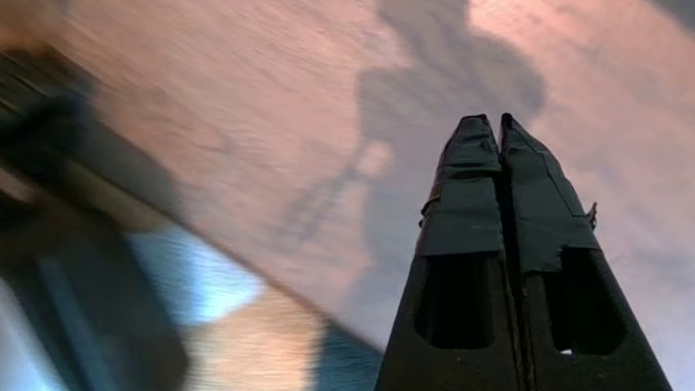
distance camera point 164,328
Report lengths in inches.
Around 22.0 in.
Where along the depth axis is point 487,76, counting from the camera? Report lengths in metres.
Roughly 0.528 m from the viewpoint.
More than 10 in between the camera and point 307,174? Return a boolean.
True
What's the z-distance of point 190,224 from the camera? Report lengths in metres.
Looks like 0.626 m.
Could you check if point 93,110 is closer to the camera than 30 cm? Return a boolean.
False
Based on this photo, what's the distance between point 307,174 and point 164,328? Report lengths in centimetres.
That's roughly 16.9 cm.
